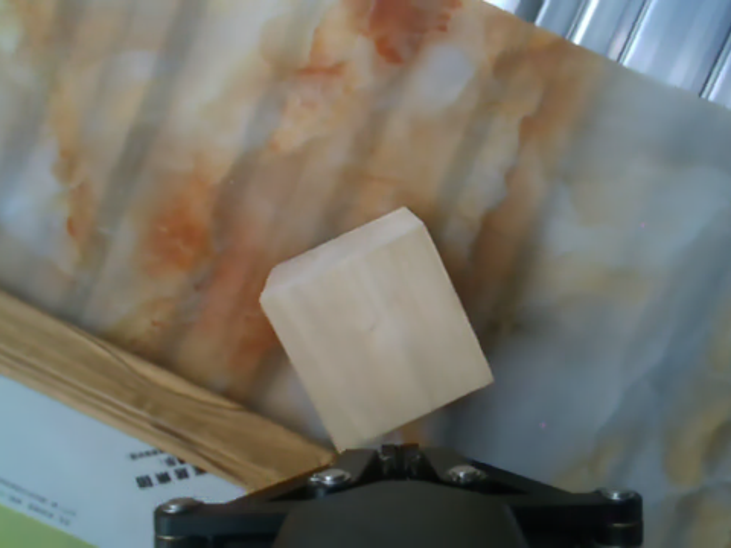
I want to know how far pixel column 217, row 34 is from the camera. No need to be exact.
Looks like 0.27m.
Guess how far pixel column 344, row 186 is from the lens. No need to be exact.
Close to 0.28m.
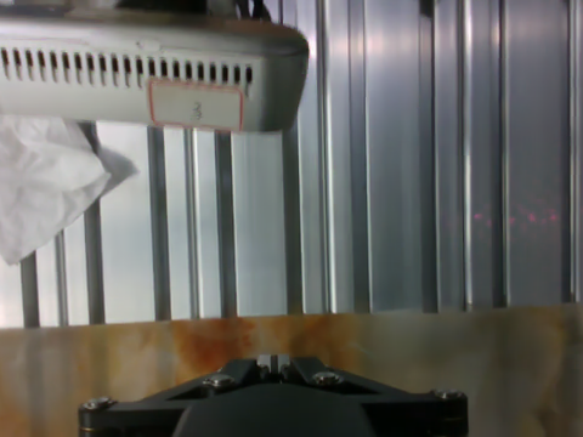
I want to know how far pixel column 270, row 175 is from the camera. No need to be exact.
Looks like 0.32m.
Guess how far pixel column 244, row 199 is from the lens. No need to be exact.
Close to 0.33m.
